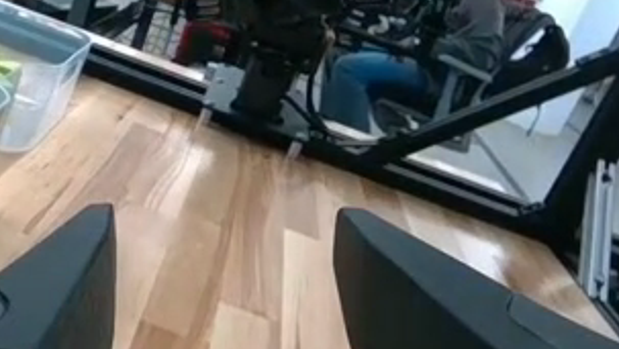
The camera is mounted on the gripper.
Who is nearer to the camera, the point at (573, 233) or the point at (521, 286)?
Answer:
point at (521, 286)
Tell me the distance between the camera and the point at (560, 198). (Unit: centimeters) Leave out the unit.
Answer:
80.6
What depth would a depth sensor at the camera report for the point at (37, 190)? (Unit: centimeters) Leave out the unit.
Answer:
46.1
